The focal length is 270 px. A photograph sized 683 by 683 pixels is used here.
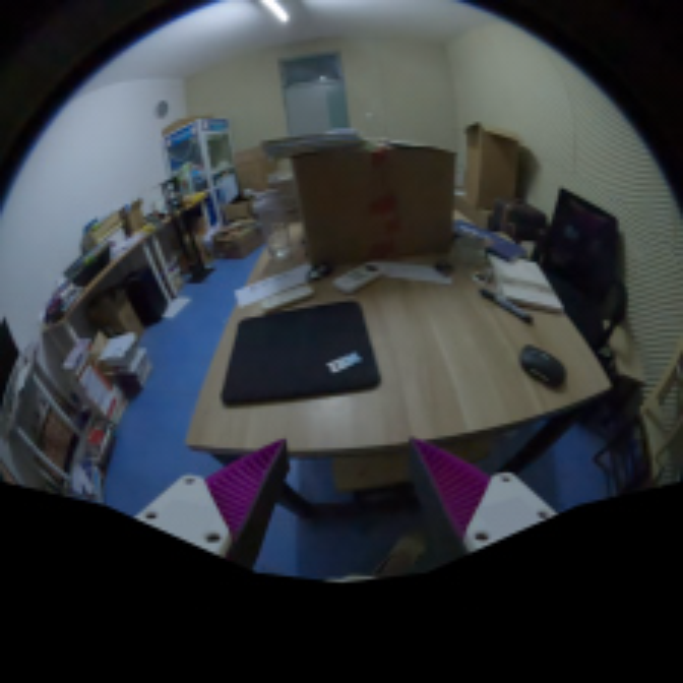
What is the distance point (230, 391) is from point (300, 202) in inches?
17.61

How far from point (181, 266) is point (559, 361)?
10.416 ft

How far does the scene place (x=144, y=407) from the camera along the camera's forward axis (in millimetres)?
1247

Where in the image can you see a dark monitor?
(583, 263)

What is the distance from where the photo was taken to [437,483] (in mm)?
98

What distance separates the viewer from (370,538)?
73.3 cm

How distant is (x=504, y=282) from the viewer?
21.37 inches

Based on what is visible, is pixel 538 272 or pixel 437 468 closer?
pixel 437 468

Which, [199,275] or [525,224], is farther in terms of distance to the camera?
[199,275]

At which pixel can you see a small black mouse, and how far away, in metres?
(541,364), 0.350 metres

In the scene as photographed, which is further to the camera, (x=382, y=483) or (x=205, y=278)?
(x=205, y=278)

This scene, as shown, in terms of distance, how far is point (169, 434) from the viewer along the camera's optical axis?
1.112 m

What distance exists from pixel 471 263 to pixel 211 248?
288.2 cm

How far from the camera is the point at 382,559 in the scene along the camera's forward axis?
2.167ft

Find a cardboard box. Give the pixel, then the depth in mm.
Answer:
(370, 202), 582 mm

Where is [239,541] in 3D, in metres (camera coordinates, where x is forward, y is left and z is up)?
(0.064, 0.034, -0.066)

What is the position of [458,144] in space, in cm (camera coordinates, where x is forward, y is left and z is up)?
(271.2, -165.7, 277.8)

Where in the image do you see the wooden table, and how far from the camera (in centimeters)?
[428, 361], 42.0 centimeters

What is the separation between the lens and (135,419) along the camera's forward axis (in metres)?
1.176

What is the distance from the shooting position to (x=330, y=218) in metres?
0.598

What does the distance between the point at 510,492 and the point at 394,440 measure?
259 mm
